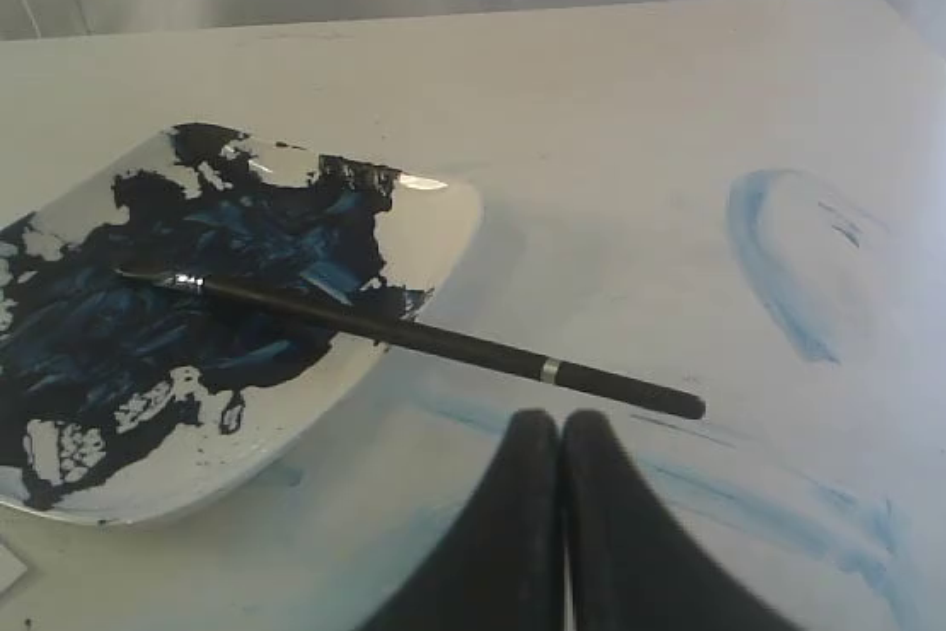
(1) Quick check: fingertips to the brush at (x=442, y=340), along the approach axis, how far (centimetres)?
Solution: 20.1 centimetres.
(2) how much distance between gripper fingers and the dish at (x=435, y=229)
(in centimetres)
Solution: 31.9 centimetres.
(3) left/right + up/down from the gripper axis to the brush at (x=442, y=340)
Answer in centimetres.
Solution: 4.0 centimetres left and 7.7 centimetres down.
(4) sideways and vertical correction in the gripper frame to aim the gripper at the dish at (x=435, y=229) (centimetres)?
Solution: 5.4 centimetres left and 6.6 centimetres down.
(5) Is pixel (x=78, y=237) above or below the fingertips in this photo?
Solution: Above.
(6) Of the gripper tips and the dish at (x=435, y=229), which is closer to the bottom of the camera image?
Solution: The gripper tips.
